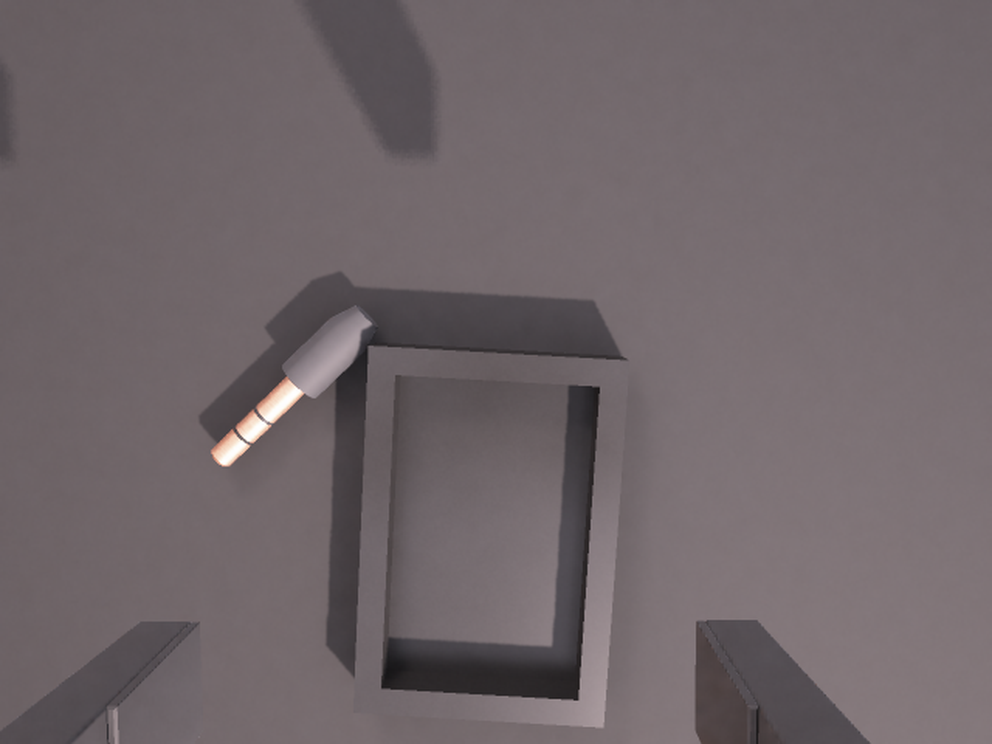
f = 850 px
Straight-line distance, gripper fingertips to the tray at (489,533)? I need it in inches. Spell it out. Four inches
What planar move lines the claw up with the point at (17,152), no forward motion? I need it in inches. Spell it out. Five inches left, then four inches up
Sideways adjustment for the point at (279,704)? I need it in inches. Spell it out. Two inches left
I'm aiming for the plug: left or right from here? Left
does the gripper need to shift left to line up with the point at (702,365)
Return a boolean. False
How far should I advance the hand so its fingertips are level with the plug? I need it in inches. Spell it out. Three inches
